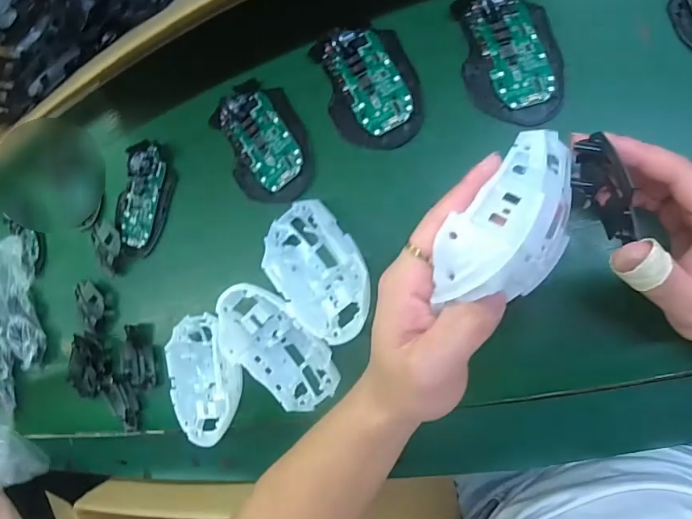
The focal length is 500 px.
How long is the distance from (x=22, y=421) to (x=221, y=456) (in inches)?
15.40

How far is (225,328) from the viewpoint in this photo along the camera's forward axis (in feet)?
1.300

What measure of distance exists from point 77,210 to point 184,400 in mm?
283

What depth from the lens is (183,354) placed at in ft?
1.423

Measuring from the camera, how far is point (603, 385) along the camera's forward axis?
12.55 inches

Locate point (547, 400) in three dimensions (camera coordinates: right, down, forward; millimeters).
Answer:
(152, 102, 341)

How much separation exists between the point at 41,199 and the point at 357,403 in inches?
19.46

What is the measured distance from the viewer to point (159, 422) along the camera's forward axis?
0.489 m

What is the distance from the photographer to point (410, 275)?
0.828ft

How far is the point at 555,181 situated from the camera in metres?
0.236

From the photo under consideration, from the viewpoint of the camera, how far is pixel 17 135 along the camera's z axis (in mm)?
513

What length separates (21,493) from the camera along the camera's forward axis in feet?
2.307

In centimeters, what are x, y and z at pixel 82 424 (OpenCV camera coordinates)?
(-34.3, 20.3, 55.1)

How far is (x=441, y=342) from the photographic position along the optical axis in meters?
0.232

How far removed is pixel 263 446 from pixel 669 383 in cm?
35.5

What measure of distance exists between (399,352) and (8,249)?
0.584 metres

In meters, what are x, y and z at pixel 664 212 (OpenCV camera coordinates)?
(0.194, -0.035, 0.259)

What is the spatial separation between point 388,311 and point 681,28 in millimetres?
317
